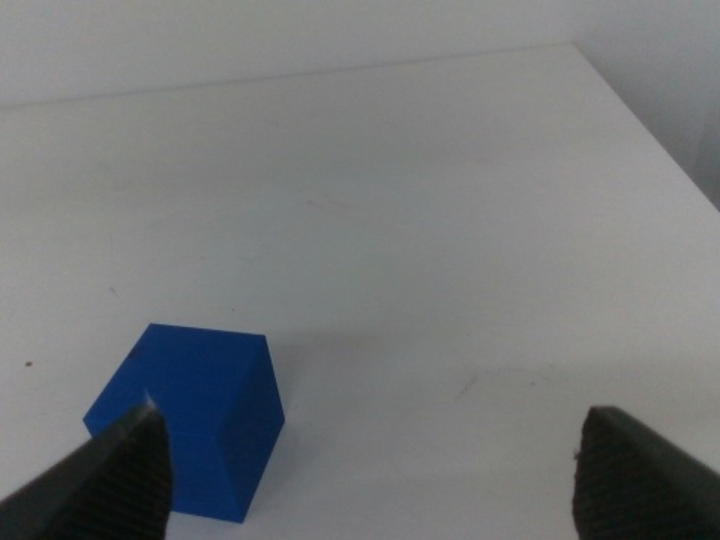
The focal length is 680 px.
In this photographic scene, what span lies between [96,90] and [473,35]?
1.093 feet

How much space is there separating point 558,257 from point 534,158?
10.6 cm

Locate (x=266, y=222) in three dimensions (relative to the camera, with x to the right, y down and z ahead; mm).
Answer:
(-57, -29, 408)

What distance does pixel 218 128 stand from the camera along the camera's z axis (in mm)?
524

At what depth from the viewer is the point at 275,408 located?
273mm

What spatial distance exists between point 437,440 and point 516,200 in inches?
7.18

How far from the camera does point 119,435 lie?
9.9 cm

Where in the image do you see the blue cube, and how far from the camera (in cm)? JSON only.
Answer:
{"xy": [189, 420], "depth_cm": 22.2}

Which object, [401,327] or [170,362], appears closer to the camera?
[170,362]

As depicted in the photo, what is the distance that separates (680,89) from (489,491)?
513 mm

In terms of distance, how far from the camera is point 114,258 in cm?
39.2

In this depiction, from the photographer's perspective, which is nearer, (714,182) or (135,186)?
(135,186)

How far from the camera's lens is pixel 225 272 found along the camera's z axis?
372 mm

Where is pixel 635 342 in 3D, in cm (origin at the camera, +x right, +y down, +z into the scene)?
(12.0, 3.2, 30.3)

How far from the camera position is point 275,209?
42.0cm

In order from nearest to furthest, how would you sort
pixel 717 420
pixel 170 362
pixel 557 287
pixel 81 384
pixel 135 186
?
1. pixel 170 362
2. pixel 717 420
3. pixel 81 384
4. pixel 557 287
5. pixel 135 186

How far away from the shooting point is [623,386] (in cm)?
28.3

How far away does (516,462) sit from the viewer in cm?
25.8
